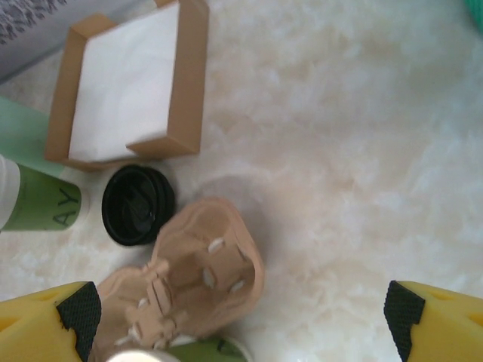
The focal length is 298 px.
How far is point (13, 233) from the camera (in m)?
0.48
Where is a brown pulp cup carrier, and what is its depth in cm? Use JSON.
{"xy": [200, 275], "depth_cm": 29.9}
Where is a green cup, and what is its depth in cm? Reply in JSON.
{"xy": [38, 200], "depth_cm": 33.9}
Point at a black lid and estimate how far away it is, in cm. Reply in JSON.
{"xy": [138, 203], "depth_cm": 33.7}
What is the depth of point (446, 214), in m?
0.22
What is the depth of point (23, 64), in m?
0.62
